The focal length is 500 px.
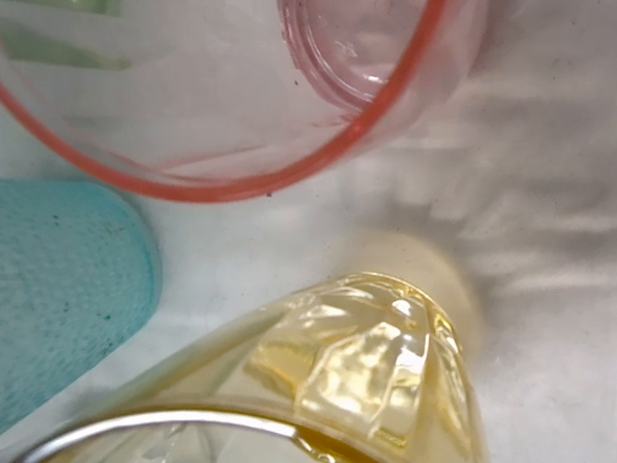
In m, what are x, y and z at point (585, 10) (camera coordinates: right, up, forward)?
(0.077, 0.060, 0.129)

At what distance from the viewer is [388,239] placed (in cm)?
17.1

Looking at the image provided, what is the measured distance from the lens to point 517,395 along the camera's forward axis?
0.161 meters

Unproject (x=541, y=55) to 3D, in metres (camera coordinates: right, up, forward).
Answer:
(0.067, 0.049, 0.137)

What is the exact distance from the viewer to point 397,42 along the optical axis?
15.7cm

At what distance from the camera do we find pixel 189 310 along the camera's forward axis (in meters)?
0.213

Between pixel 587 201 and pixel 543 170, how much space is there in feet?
0.054

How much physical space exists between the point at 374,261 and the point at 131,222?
0.282ft

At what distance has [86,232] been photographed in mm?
189

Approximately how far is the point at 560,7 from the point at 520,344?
0.100 metres

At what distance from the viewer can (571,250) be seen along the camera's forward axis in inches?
5.63

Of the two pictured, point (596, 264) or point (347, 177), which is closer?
point (596, 264)

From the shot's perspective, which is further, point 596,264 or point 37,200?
point 37,200

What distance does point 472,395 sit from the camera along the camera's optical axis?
0.166 m

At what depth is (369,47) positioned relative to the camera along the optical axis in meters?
0.161

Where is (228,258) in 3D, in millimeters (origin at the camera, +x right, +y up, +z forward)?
(-25, -9, 201)

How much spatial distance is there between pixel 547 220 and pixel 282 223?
9.1cm

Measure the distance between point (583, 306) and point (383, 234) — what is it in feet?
0.230

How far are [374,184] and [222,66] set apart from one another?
62mm

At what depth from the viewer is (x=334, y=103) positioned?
0.558 ft
